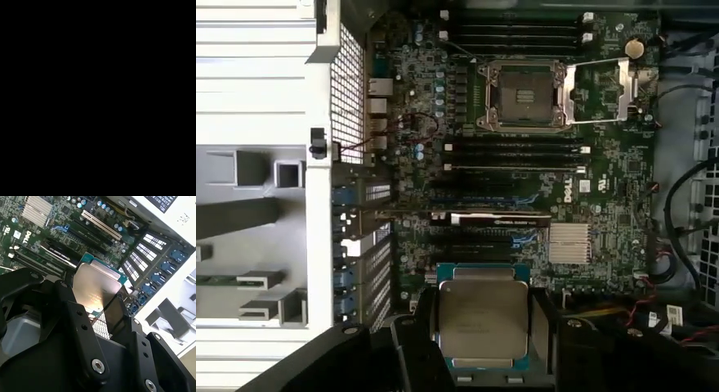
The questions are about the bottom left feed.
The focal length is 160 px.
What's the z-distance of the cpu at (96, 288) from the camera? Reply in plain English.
The distance from the camera to the cpu at (96, 288) is 14.2 centimetres.
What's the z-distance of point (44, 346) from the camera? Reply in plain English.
The distance from the camera to point (44, 346) is 6.8 centimetres.
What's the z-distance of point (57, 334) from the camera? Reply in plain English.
The distance from the camera to point (57, 334) is 7.9 centimetres.
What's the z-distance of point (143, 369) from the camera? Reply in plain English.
The distance from the camera to point (143, 369) is 7.4 centimetres.
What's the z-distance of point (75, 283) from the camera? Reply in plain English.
The distance from the camera to point (75, 283) is 14.0 centimetres.
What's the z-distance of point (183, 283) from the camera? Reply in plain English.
The distance from the camera to point (183, 283) is 41.3 centimetres.
